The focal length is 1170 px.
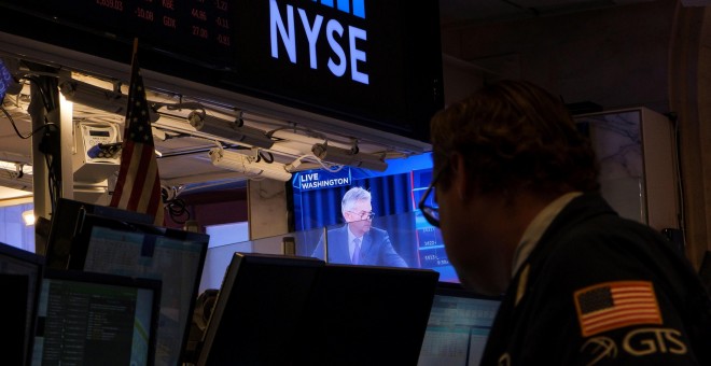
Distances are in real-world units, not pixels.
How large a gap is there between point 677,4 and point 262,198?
3911 mm

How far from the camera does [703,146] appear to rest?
827 centimetres

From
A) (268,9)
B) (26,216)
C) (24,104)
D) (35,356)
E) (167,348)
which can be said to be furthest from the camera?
(26,216)

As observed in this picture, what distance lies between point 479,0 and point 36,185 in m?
4.08

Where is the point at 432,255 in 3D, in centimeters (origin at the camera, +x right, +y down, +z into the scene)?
(56, 53, 856)

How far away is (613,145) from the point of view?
7750 mm

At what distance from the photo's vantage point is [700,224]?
8211 mm

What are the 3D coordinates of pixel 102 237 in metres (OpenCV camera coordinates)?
(-0.53, 0.11, 2.44)

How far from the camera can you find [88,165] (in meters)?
6.82

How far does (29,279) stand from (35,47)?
2.43 metres

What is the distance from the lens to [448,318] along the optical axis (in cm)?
346

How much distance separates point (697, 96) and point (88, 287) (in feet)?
22.0

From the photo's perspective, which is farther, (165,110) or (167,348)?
(165,110)

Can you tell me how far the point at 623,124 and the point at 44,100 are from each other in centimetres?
399

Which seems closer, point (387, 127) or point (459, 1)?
point (387, 127)

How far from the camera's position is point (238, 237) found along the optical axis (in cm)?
1179

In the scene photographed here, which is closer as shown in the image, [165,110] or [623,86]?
[165,110]

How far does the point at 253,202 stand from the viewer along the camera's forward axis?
10.2m

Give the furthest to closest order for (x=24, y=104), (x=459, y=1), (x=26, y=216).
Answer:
(x=26, y=216), (x=459, y=1), (x=24, y=104)

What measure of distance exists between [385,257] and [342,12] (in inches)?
88.7

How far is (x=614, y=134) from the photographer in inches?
304

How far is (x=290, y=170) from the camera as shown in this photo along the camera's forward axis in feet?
29.8

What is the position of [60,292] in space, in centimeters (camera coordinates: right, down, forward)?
(-55, 20, 218)
